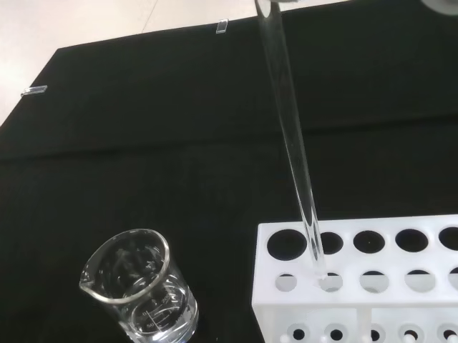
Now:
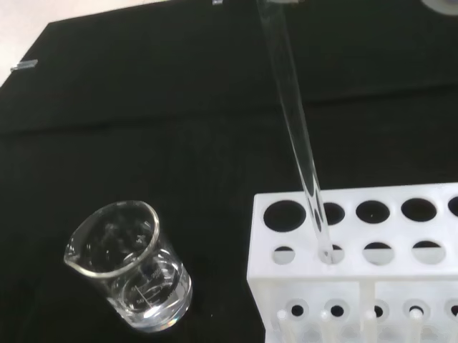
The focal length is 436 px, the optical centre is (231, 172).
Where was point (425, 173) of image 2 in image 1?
[419, 201]
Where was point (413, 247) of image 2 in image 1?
[407, 275]
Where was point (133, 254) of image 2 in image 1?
[143, 278]
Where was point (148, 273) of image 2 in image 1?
[158, 298]
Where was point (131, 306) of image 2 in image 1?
[140, 329]
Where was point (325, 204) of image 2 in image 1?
[323, 234]
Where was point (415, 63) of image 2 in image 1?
[409, 94]
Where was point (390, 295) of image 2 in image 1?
[386, 319]
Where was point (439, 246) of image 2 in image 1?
[430, 274]
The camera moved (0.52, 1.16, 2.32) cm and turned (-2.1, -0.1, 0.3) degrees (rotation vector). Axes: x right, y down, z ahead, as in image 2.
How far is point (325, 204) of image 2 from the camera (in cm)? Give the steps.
Same point in image 1: (323, 234)
Lens distortion: small
Corrected for the turn = (323, 234) rotated by (2.1, 0.1, -0.3) degrees = (324, 217)
Parallax in y = 217 - 204 = 13 px
Pixels from centre = 217 - 172 = 45 px
Depth = (focal length * move down - pixels from centre * move ahead) / parallax = (436 * 1.16 - 45 * 2.32) / 13 = (505.76 - 104.4) / 13 = 401.36 / 13 = 30.9 cm
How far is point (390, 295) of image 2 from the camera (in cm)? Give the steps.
Same point in image 1: (386, 319)
Lens distortion: small
Corrected for the turn = (386, 319) rotated by (2.1, 0.1, -0.3) degrees = (386, 301)
Parallax in y = 301 - 295 = 6 px, too small to triangulate
Estimated depth: about 34.5 cm
